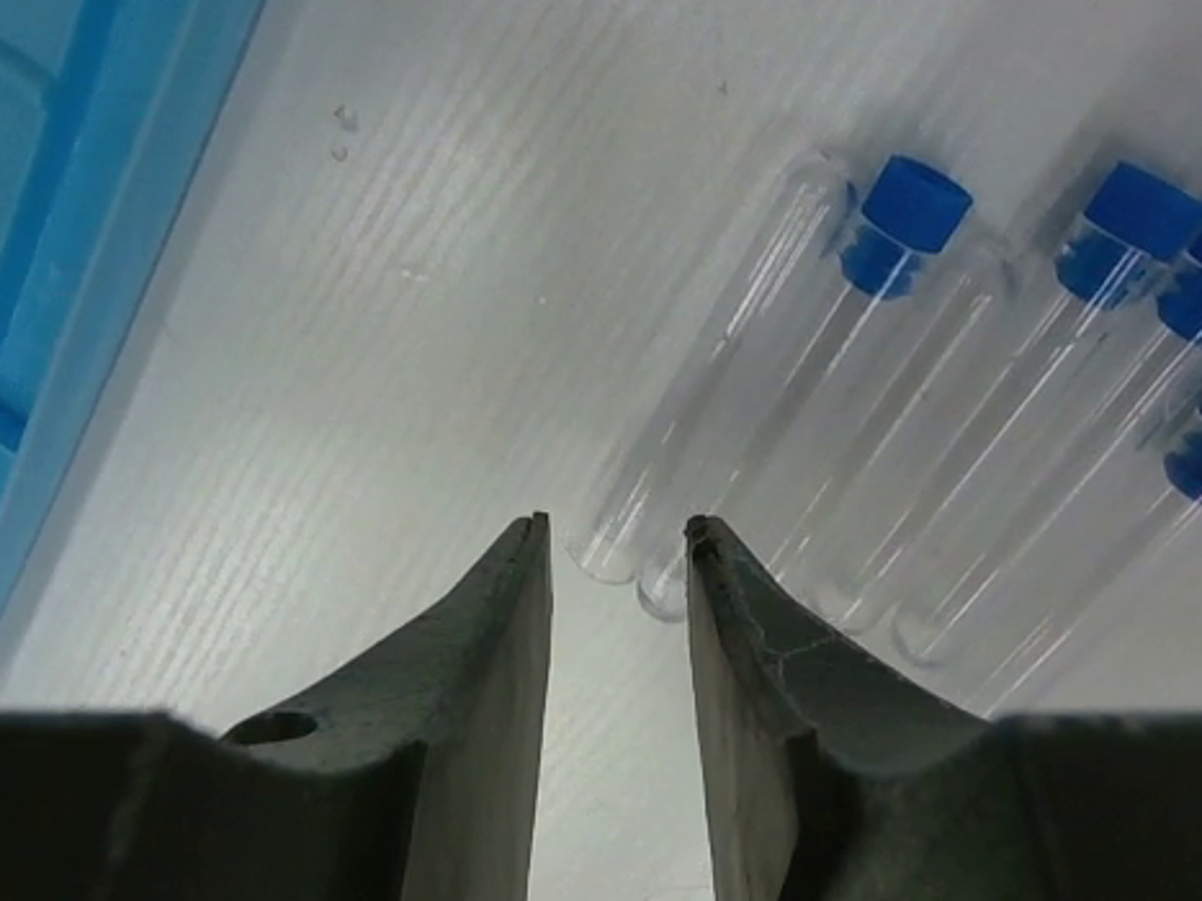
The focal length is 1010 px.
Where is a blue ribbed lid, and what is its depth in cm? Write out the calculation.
Pixel: (1136, 207)
Opposite edges: (1099, 185), (1191, 237)
Span in the image = sqrt((1191 - 1099)^2 + (237 - 185)^2) = 106 px
Real span: about 1.3 cm
Depth = focal length * real span / span in the image = 1010 * 1.3 / 106 = 12.4 cm
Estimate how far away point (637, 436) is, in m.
0.166
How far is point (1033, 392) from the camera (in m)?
0.149
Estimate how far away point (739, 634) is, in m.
0.097
